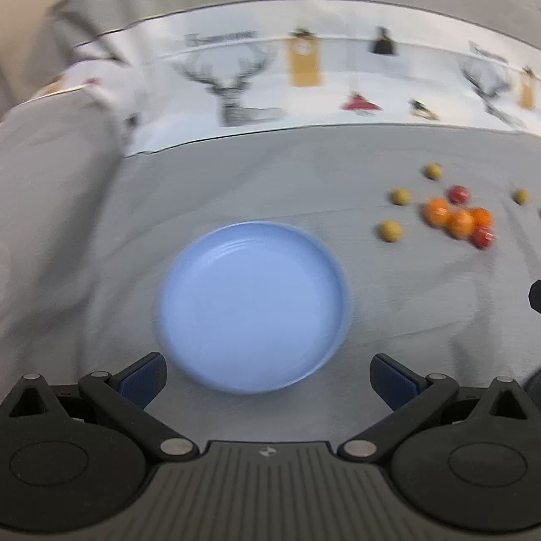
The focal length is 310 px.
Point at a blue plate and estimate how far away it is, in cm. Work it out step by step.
Position in the image: (254, 307)
Endpoints: (157, 313), (349, 302)
Size in the image = √((349 − 157)² + (313 − 302)²) = 192 px
Physical size ≈ 20.1 cm
Distance from the camera = focal length × physical size ÷ size in the image = 310 × 20.1 ÷ 192 = 32.5 cm
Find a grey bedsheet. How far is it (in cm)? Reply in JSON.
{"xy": [426, 294], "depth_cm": 33.2}
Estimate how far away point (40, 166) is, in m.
0.284
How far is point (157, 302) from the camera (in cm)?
34.3
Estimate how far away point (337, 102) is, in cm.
54.5
